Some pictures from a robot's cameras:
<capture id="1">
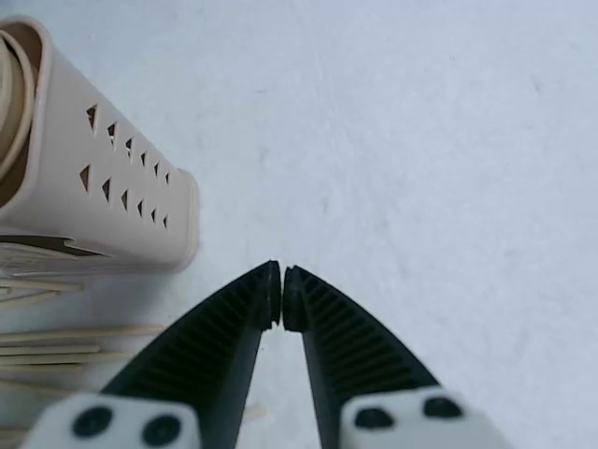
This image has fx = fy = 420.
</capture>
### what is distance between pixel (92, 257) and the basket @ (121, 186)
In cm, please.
5.4

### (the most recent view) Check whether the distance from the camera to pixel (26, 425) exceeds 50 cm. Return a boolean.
False

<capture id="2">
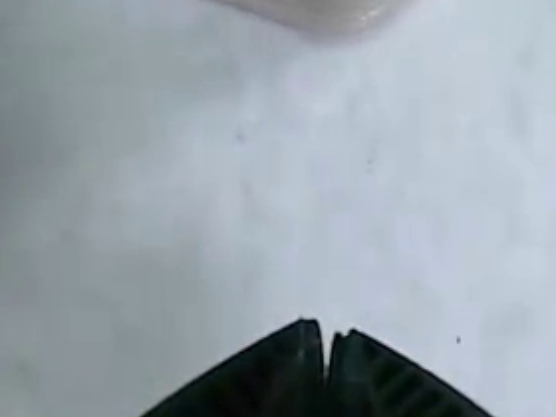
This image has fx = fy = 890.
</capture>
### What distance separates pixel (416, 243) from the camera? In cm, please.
19.7

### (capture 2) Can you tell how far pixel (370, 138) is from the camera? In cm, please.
20.5

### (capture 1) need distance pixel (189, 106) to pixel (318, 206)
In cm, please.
12.7

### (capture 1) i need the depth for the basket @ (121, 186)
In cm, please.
20.5

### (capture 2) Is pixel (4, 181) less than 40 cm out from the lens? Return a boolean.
True

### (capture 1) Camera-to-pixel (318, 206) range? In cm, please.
29.1

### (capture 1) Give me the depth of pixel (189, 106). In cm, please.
32.0

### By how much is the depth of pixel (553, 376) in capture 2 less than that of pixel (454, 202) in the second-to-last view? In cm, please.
9.6

